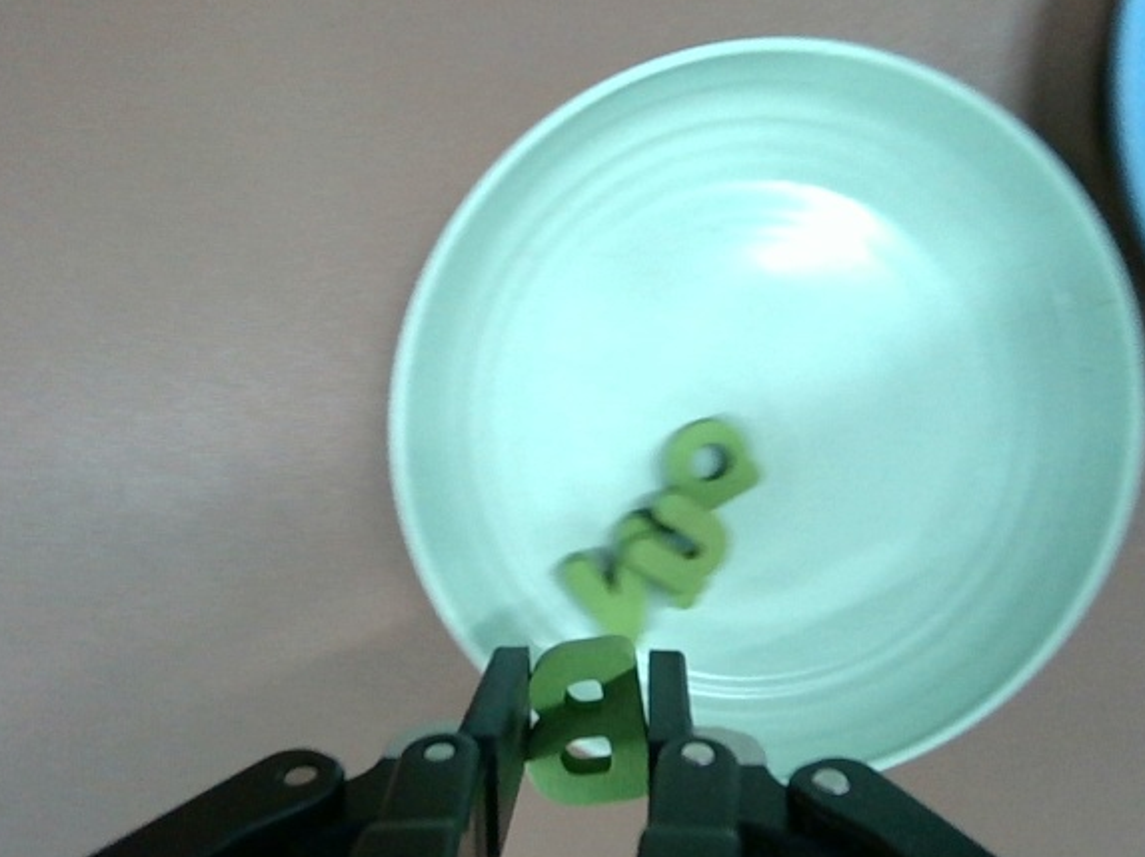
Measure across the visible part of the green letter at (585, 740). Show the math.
True size ≈ 3.1 cm
Endpoints: (577, 642), (591, 804)
Size in the image = √((591 - 577)² + (804 - 642)²) = 163 px
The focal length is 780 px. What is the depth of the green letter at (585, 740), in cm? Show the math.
Distance = focal length × true size / size in the image = 780 × 3.1 / 163 = 14.8 cm
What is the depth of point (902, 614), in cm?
23.2
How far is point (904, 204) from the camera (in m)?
0.212
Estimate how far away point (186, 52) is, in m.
0.205
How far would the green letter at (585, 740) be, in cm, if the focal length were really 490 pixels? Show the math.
Distance = focal length × true size / size in the image = 490 × 3.1 / 163 = 9.3 cm
